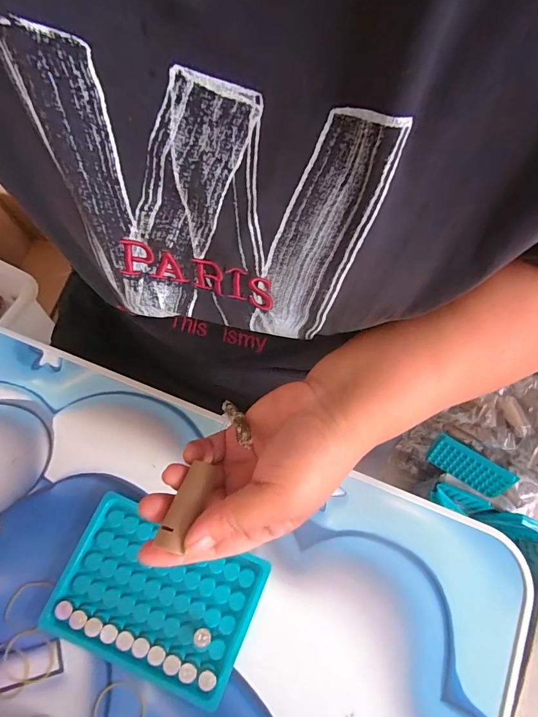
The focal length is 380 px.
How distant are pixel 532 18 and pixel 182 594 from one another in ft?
1.088

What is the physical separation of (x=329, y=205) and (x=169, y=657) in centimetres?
28.7

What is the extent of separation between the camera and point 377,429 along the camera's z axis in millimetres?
208

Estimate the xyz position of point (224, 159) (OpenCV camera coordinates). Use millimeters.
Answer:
(-19, -88, 181)

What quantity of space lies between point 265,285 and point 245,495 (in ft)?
0.365

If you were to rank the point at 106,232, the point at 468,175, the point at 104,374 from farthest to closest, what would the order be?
the point at 104,374, the point at 106,232, the point at 468,175

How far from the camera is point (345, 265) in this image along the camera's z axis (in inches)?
7.15

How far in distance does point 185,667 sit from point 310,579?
98 mm

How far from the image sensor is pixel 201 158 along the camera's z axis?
181mm

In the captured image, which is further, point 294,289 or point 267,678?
point 267,678

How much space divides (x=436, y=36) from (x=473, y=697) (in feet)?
1.150

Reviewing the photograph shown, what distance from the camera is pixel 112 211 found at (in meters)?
0.201

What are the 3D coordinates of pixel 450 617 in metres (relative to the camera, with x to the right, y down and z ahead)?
(0.128, 0.181, 0.241)

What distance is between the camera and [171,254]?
0.209 meters

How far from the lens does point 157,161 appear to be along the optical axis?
18.4 cm

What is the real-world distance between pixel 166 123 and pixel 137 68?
0.068 ft

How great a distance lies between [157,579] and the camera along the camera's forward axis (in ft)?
0.843

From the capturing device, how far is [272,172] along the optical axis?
0.585 ft

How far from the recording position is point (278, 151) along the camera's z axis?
175 mm

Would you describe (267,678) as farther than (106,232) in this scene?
Yes

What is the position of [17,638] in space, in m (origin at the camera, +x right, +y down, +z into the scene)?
(-0.169, 0.190, 0.251)

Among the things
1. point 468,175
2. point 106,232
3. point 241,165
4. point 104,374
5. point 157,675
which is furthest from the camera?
point 104,374

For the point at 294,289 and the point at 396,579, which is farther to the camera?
the point at 396,579
